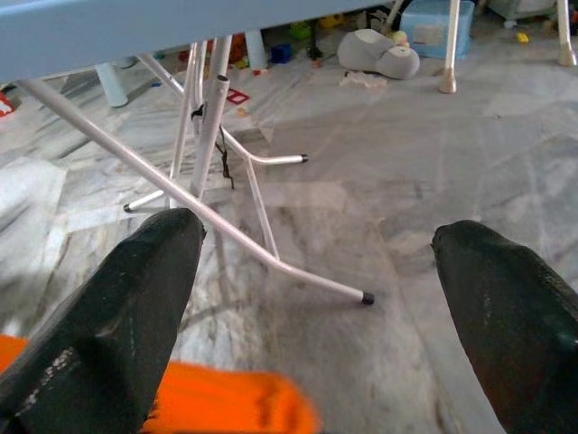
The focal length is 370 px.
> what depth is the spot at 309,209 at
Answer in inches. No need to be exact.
42
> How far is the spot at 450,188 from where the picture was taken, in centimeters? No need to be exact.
107
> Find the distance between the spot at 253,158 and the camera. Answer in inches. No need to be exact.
42
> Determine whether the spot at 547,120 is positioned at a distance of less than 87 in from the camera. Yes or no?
yes
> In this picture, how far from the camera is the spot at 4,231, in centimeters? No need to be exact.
116
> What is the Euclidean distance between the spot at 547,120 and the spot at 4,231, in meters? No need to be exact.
1.83
